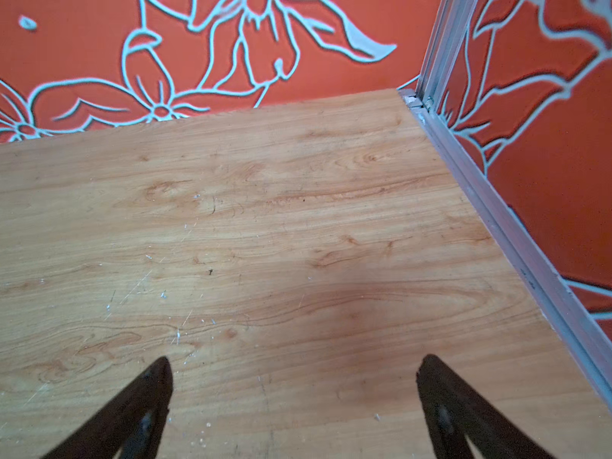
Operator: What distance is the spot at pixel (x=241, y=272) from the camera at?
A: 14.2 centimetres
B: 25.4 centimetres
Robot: B
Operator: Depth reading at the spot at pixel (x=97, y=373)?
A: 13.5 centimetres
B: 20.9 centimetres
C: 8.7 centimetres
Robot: B
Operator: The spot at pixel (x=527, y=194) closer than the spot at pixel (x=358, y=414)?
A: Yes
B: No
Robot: B
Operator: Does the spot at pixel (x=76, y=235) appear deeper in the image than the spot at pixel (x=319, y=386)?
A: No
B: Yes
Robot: B
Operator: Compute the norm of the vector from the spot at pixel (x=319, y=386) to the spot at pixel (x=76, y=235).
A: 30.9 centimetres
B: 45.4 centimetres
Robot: A
